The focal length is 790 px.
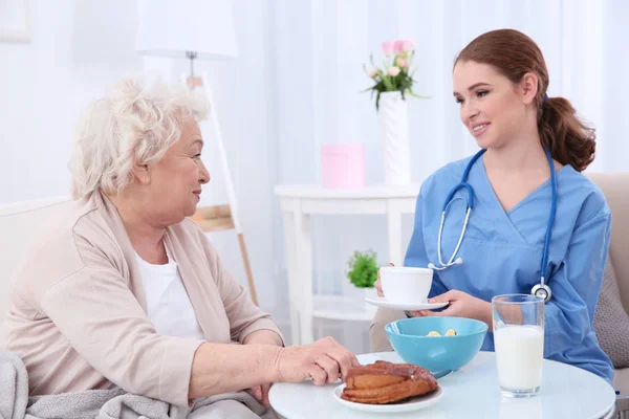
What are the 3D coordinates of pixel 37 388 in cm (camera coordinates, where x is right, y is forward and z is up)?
(-49, 140, -32)

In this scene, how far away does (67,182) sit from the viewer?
2820 millimetres

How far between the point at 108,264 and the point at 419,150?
80.5 inches

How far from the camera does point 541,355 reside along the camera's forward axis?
1.16 meters

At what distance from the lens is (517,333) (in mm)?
1152

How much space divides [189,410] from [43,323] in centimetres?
30

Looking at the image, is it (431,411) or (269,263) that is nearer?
(431,411)

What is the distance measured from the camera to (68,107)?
2.84 meters

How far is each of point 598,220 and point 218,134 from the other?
1.75 m

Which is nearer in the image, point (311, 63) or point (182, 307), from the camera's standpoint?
point (182, 307)

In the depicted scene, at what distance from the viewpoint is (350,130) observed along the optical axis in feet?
11.0

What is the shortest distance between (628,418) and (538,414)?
1.70 ft

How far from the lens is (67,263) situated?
4.42 feet

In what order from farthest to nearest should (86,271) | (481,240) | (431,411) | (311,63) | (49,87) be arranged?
(311,63), (49,87), (481,240), (86,271), (431,411)

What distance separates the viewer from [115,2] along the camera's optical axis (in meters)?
3.05

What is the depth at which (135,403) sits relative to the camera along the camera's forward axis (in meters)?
1.31

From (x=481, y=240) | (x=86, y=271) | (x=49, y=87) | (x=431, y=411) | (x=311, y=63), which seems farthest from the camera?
(x=311, y=63)

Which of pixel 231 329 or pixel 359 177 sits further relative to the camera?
pixel 359 177

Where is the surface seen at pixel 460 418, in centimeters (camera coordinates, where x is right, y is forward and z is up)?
(20, 108, -29)

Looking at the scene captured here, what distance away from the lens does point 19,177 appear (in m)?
2.63

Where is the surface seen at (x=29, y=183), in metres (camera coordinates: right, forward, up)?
(-0.96, 2.67, 0.09)

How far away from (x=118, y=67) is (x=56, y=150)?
1.55 feet

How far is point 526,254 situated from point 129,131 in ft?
2.76
